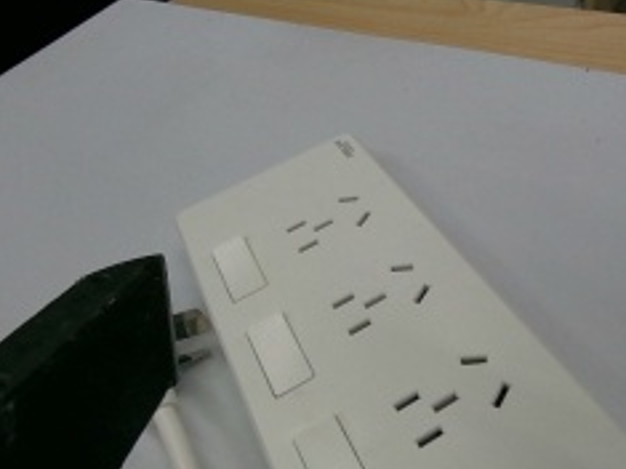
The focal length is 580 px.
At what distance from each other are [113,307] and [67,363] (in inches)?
0.42

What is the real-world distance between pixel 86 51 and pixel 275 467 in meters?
0.397

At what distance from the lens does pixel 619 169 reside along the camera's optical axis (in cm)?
23.3

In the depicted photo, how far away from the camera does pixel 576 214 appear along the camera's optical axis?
223mm

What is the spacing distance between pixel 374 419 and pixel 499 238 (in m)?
0.100

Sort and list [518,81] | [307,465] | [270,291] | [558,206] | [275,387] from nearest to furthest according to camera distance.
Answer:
[307,465], [275,387], [270,291], [558,206], [518,81]

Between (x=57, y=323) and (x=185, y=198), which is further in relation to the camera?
(x=185, y=198)

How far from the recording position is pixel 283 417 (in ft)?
0.565

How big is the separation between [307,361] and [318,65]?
0.228 meters

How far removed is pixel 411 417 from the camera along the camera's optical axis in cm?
16.0

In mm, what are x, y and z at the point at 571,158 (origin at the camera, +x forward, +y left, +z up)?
(245, -115, 34)

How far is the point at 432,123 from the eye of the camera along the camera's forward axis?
0.289 meters

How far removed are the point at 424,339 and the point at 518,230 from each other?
77mm

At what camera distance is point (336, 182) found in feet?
0.783

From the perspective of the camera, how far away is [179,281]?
0.857ft

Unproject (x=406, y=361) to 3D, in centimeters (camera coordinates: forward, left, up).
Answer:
(17.2, -2.8, -3.8)

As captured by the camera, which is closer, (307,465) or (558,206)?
(307,465)

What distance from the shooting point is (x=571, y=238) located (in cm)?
21.6

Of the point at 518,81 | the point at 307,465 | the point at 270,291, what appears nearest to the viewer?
the point at 307,465

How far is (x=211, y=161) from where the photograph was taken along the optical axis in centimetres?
31.9

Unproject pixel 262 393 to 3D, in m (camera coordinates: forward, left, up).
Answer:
(0.180, 0.015, -0.049)

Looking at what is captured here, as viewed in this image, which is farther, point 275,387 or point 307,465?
point 275,387

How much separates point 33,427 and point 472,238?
0.191m
